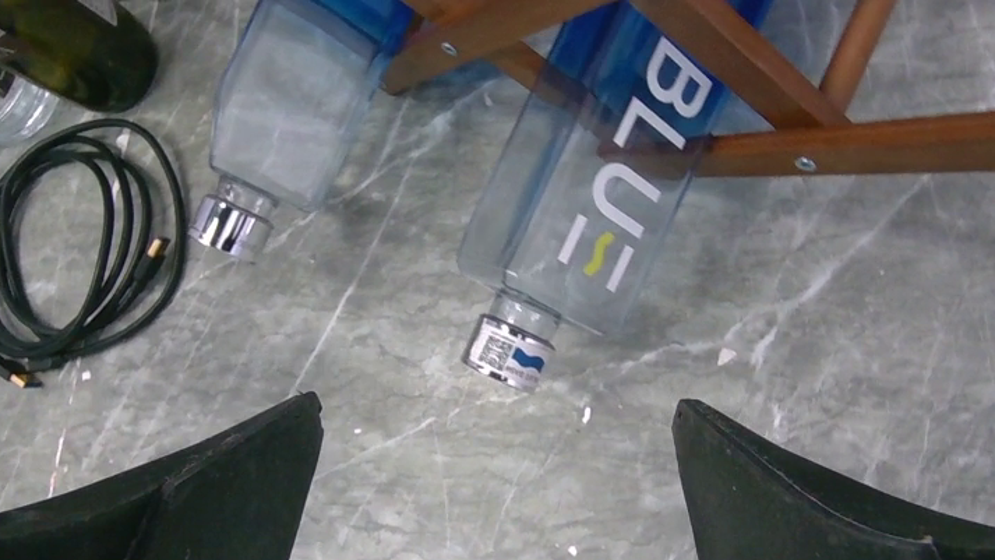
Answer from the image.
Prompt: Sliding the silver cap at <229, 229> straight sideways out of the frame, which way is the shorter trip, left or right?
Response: Left

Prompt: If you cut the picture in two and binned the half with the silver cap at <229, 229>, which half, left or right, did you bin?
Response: Left

